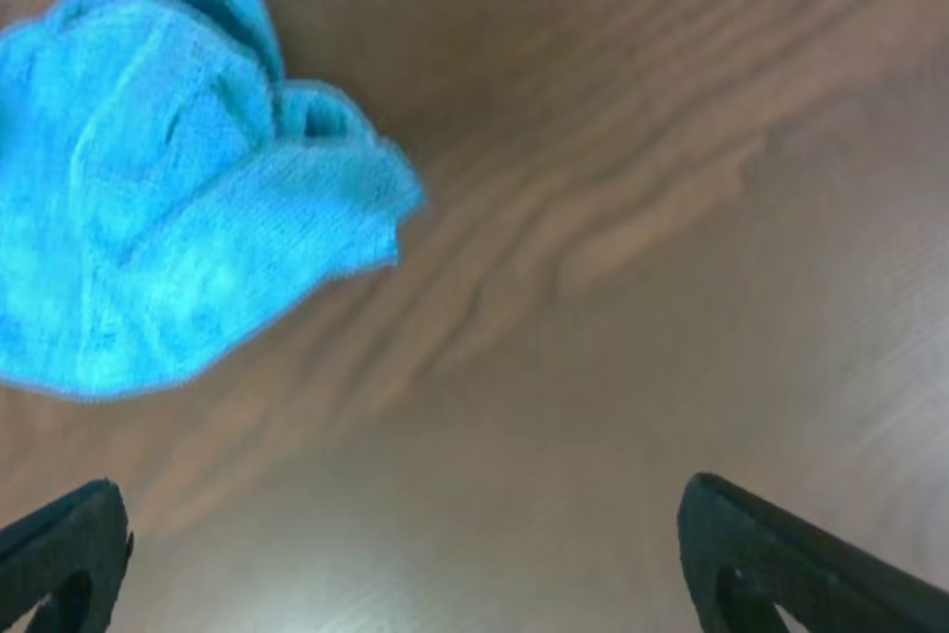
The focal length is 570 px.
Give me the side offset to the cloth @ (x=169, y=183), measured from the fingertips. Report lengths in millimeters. 98 mm to the left
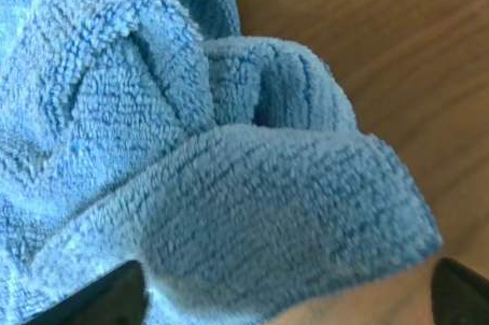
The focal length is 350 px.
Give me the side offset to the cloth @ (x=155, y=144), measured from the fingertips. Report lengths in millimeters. 39 mm to the left
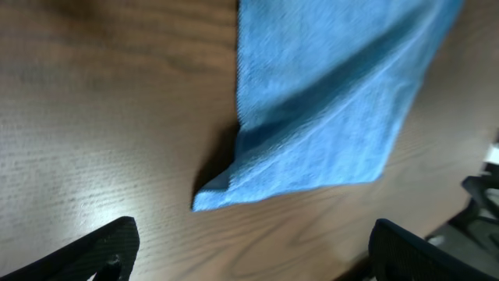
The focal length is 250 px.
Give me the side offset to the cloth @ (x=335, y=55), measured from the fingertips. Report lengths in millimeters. 84 mm to the right
